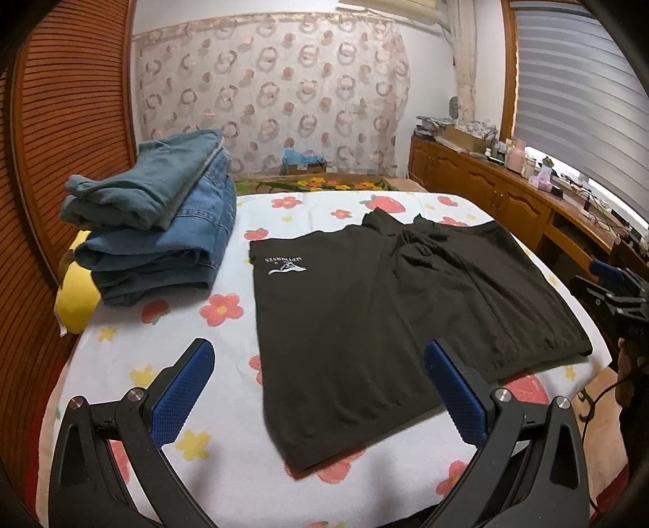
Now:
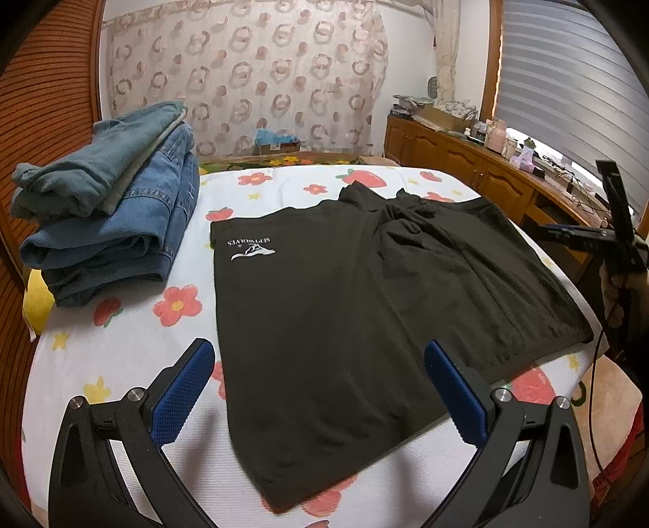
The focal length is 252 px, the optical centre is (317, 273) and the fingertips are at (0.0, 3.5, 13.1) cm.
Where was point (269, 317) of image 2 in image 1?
[300, 321]
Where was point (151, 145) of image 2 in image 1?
[198, 170]
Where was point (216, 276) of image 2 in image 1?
[256, 287]
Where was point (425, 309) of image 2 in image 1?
[430, 320]
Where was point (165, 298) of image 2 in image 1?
[210, 303]
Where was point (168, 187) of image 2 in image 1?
[215, 209]
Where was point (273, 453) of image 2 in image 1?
[298, 425]
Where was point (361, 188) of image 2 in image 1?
[382, 214]
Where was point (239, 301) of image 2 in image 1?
[275, 308]
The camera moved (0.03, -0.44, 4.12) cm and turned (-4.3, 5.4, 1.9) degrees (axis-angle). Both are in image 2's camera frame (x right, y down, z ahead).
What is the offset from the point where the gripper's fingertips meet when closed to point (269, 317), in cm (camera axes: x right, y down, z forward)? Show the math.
In image 1: (300, 321)
Lens distortion: small
Corrected for the turn = (300, 321) rotated by (4.3, -5.4, -1.9) degrees = (278, 303)
Shift in y = 303 - 317 = -14 px
Pixels from centre = 303 - 273 = 30 px
Depth = (focal length · move down - pixels from centre · move ahead) / shift = (252 · (-0.44) - 30 · 4.12) / (-14) = (-110.88 - 123.6) / (-14) = -234.48 / (-14) = 16.7 cm
Right of the camera = (x - centre x) · depth / focal length = (269 - 317) · 16.7 / 252 = -3.2 cm
Down from the camera = (y - centre y) · depth / focal length = (317 - 273) · 16.7 / 252 = 2.9 cm
Offset = (right, down, depth) - fingertips = (-3.2, 2.9, 16.7) - (0.0, 3.5, 13.1) = (-3.2, -0.6, 3.6) cm
Would the fingertips close on that exact spot? no
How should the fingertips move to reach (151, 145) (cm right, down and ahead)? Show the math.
In image 1: (198, 170)
Lens distortion: too large to triangulate
Depth by eye ≈ 18.1 cm
Right of the camera ≈ -16.2 cm
Down from the camera ≈ -12.5 cm
Offset = (right, down, depth) - fingertips = (-16.2, -12.5, 18.1) - (0.0, 3.5, 13.1) = (-16.2, -16.0, 5.0) cm
Would the fingertips close on that exact spot? no
